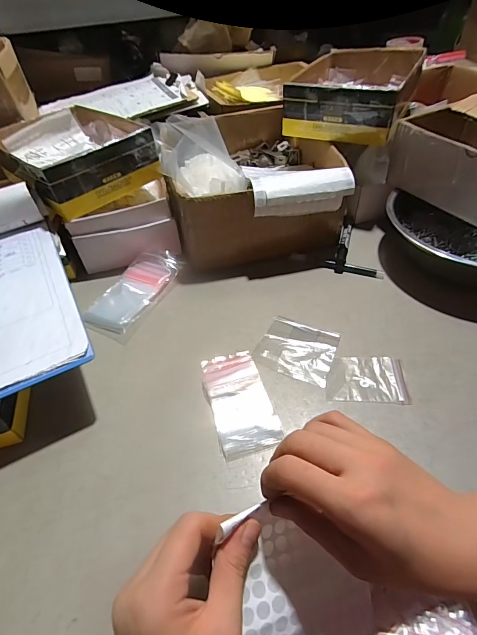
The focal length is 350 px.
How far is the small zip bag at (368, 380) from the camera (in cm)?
39.1
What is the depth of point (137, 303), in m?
0.489
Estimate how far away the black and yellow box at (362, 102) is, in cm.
62.1
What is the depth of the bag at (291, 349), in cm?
42.8
